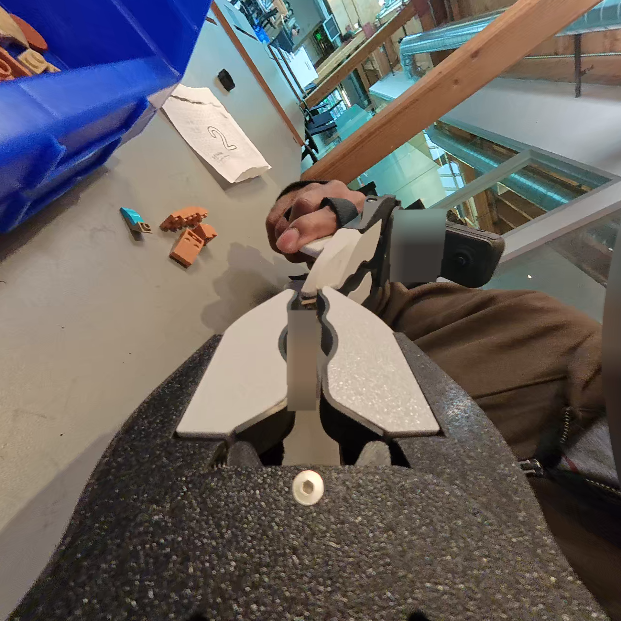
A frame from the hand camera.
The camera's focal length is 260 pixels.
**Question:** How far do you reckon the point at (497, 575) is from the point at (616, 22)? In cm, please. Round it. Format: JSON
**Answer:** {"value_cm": 290}

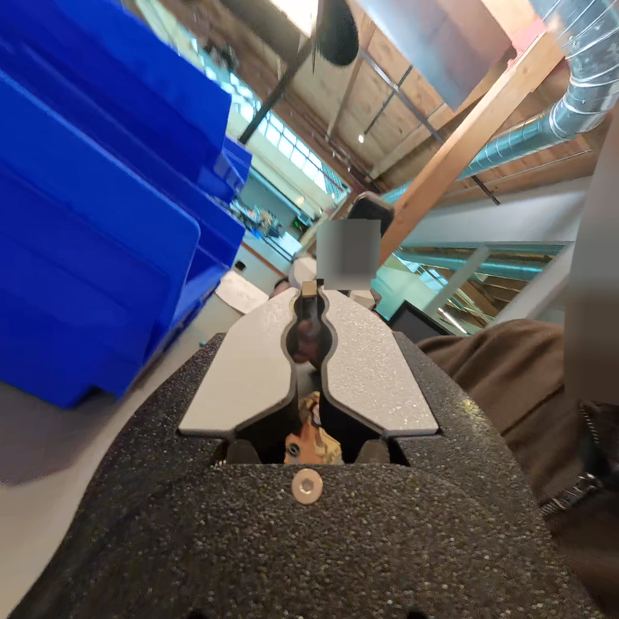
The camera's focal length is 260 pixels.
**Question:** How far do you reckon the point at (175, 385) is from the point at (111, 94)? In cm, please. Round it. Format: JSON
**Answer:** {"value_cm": 35}

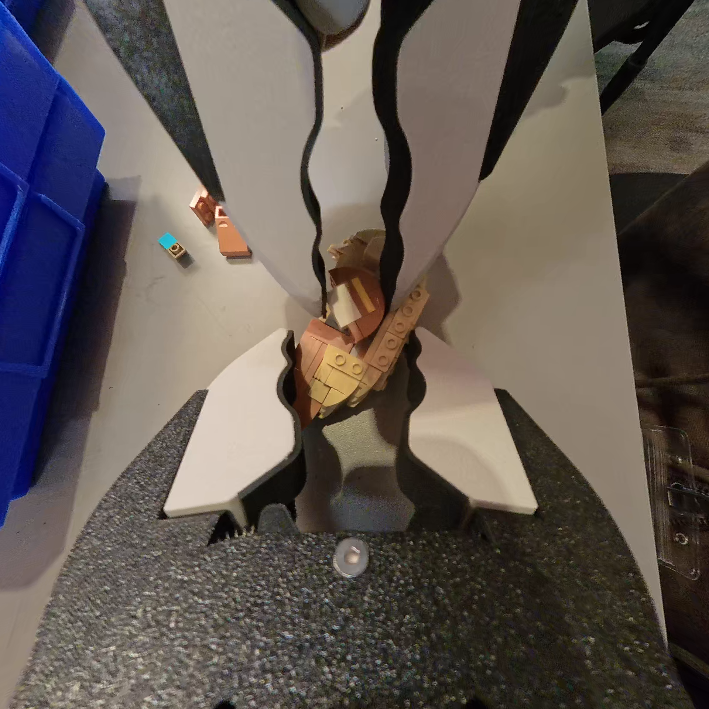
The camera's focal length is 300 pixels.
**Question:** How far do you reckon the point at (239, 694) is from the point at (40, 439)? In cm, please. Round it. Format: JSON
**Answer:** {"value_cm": 19}

